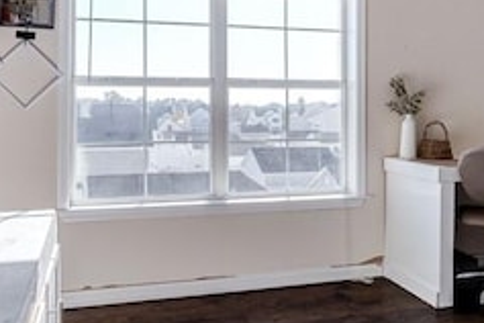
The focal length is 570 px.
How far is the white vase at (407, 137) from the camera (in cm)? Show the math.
Edge pixels: (409, 113), (407, 160)
Physical size: about 31.2 cm
Apparent size = sqrt((409 - 407)^2 + (160 - 113)^2) = 47 px
Distance = focal length * physical size / apparent size = 570 * 31.2 / 47 = 378.4 cm
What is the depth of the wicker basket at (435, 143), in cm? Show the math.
Edge pixels: (435, 120), (435, 160)
Physical size: about 27.3 cm
Apparent size = 160 - 120 = 40 px
Distance = focal length * physical size / apparent size = 570 * 27.3 / 40 = 389.0 cm
